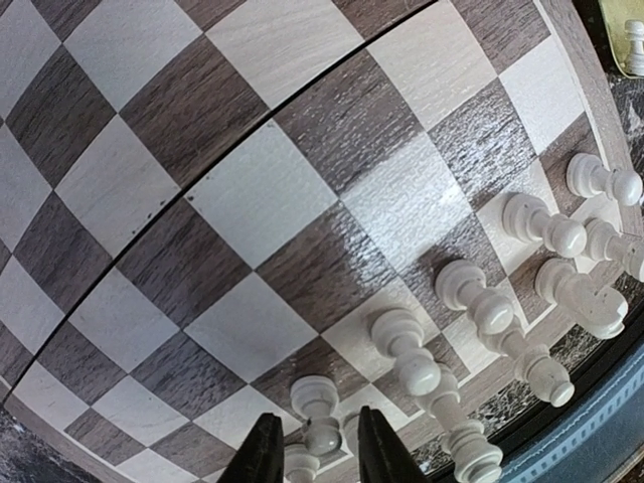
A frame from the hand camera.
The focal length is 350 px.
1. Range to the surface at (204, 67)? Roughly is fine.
8 centimeters
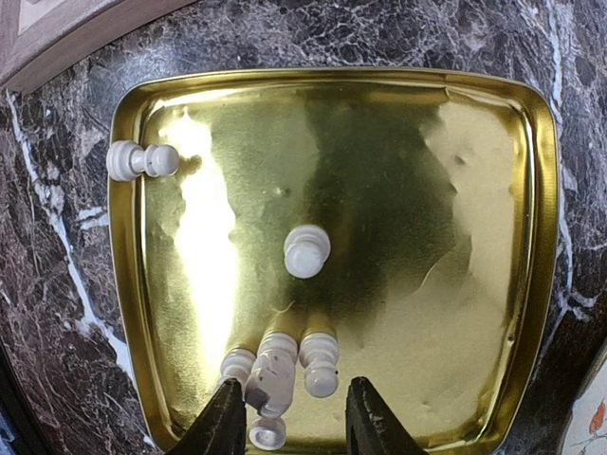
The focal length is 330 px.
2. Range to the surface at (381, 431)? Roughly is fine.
6 centimeters
